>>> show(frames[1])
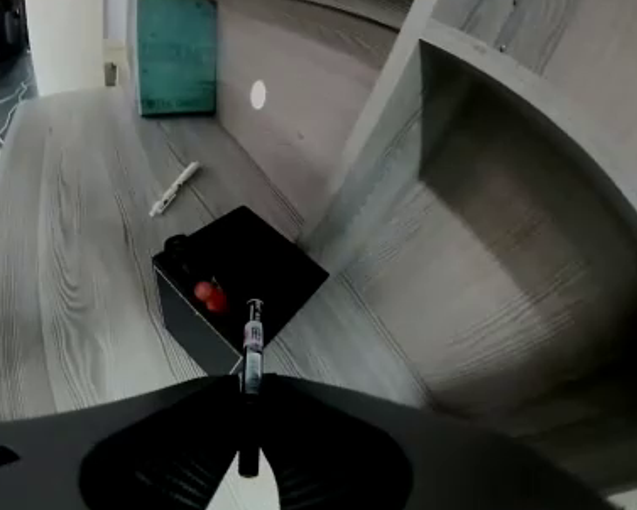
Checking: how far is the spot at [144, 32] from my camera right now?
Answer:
Roughly 0.314 m from the viewpoint.
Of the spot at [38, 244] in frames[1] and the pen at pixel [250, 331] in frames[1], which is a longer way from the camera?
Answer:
It would be the spot at [38, 244] in frames[1].
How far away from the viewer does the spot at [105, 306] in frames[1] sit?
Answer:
0.195 m or so.
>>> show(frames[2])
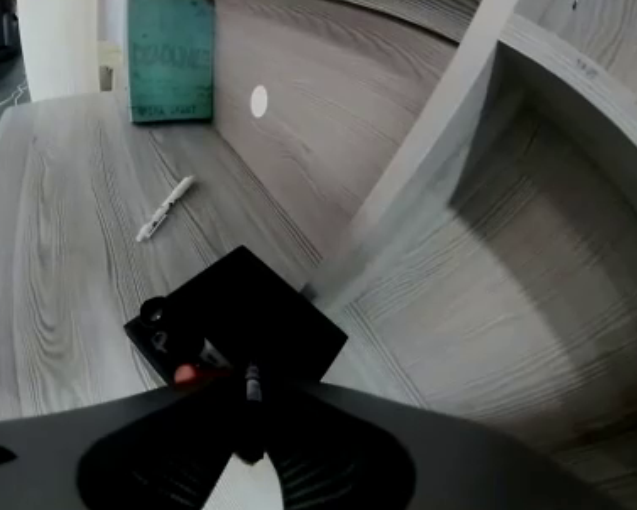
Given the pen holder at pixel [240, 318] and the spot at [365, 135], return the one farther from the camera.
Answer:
My answer is the spot at [365, 135].
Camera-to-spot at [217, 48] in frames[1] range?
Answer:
0.424 m.
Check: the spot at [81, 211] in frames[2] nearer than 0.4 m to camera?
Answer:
Yep.
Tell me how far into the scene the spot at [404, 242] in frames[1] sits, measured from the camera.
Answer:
0.291 m from the camera.
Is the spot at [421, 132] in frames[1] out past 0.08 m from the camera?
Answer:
Yep.
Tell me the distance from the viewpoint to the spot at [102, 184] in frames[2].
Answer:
0.266 m.
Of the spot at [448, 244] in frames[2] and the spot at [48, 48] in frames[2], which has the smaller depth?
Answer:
Going with the spot at [448, 244] in frames[2].
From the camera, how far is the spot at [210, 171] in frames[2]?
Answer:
0.375 m.
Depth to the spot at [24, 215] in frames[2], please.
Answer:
That's 0.183 m.
